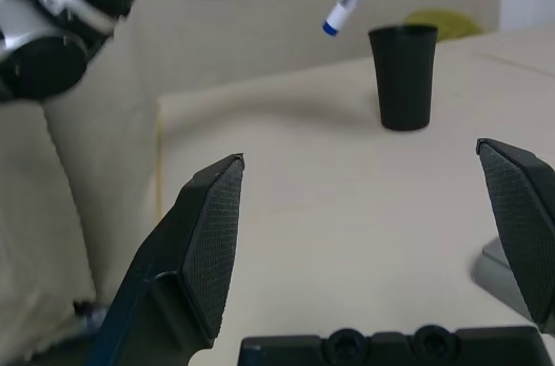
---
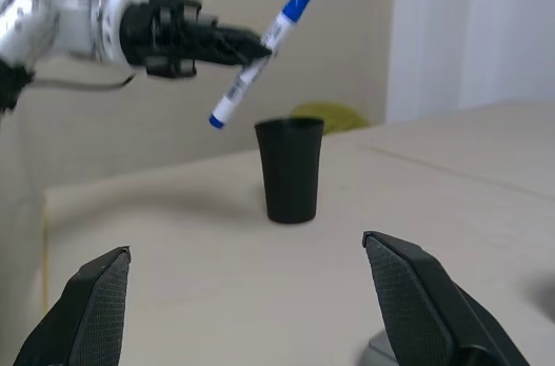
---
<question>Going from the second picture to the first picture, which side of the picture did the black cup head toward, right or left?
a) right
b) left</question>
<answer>a) right</answer>
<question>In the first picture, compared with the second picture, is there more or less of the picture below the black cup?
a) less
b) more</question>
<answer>b) more</answer>
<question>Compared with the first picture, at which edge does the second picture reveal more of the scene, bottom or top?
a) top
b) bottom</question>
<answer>a) top</answer>
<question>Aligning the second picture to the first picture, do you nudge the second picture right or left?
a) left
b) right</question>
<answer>b) right</answer>
